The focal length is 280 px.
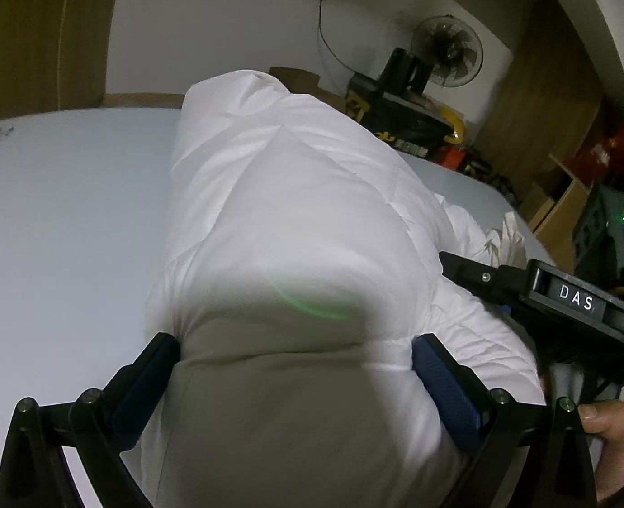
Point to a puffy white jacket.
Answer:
[293, 205]

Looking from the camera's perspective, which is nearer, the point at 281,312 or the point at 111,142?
the point at 281,312

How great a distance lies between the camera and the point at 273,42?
120.6 centimetres

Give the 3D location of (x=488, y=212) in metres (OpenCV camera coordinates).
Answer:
(0.343, -0.081, 0.462)

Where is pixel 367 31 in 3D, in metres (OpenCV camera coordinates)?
(0.346, -1.301, 1.238)

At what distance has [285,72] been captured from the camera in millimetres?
1175

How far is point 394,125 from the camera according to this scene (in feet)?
4.315

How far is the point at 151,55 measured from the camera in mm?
1062

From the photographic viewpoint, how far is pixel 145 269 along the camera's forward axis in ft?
0.496

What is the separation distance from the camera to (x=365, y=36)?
126.5cm

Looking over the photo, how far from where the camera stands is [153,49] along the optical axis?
1037 millimetres

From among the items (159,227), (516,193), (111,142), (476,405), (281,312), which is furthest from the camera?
(516,193)

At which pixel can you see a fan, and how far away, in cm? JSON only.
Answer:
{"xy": [448, 49], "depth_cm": 109.6}

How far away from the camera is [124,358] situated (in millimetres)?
112

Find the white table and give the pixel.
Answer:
(53, 223)

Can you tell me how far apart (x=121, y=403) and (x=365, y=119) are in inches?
58.38

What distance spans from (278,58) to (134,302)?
1606 millimetres

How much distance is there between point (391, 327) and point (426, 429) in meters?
0.043

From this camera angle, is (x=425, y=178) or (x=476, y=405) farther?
(x=425, y=178)

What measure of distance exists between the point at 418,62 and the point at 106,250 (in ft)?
5.243
